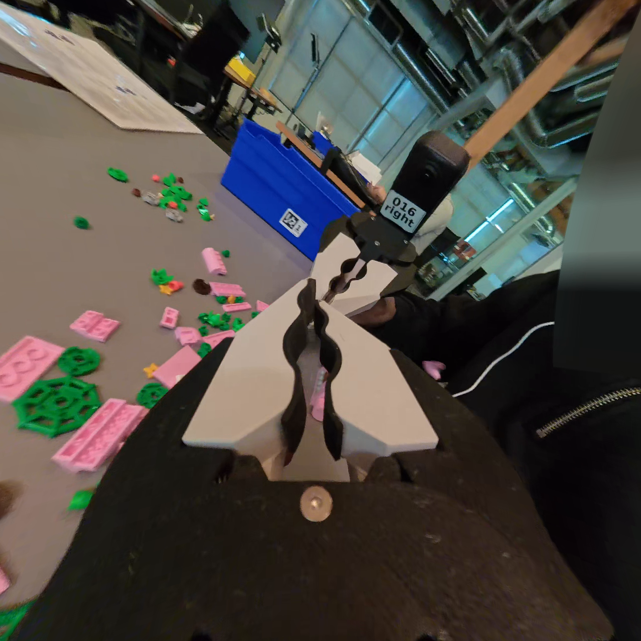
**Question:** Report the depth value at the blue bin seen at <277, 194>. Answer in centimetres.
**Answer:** about 43.8 centimeters

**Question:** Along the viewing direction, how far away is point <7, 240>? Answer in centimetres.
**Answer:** about 15.9 centimeters

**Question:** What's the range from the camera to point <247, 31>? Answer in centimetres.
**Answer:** about 173.0 centimeters

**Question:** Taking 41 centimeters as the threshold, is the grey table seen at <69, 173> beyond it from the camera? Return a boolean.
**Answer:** false

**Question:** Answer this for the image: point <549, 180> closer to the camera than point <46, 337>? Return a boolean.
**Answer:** false

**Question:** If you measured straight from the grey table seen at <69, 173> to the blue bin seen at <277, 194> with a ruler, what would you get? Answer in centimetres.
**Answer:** about 26.5 centimeters

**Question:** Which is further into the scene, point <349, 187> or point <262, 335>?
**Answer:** point <349, 187>

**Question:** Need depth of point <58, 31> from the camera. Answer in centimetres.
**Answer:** about 41.6 centimeters

